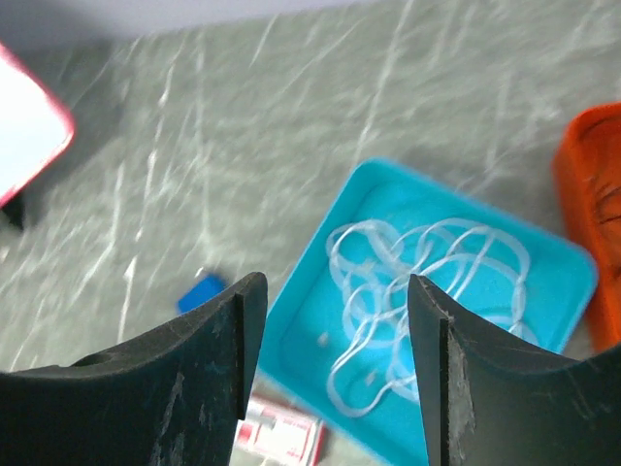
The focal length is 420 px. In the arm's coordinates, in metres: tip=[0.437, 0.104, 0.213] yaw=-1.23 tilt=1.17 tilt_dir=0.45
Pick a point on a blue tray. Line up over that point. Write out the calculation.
Blue tray: pixel (389, 193)
Spot straight below the gripper: (410, 325)
Gap right in the image ≈ -0.013 m
Gap up in the image ≈ 0.112 m
Image right, in the arm's axes = (cos(yaw), sin(yaw)) = (cos(-1.23), sin(-1.23)) = (0.334, -0.942)
Image up, in the arm's axes = (-sin(yaw), cos(yaw)) = (0.942, 0.334)
Move = gap right × image right + gap up × image up = -0.013 × (0.334, -0.942) + 0.112 × (0.942, 0.334) = (0.101, 0.050) m
Goal = tip + move = (0.437, 0.104) + (0.101, 0.050) = (0.538, 0.154) m
Distance to move = √(0.101² + 0.050²) = 0.113 m
Already lined up (within 0.02 m)? 0.113 ≥ 0.02, so no
